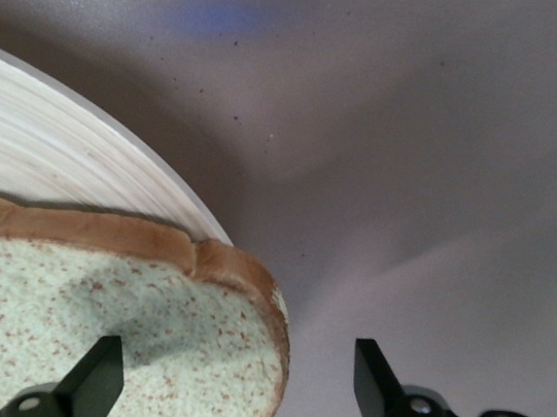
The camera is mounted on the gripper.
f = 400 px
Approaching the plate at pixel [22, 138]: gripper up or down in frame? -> up
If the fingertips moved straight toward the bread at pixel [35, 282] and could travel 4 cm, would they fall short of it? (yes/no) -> yes
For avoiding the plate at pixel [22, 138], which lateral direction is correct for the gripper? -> right
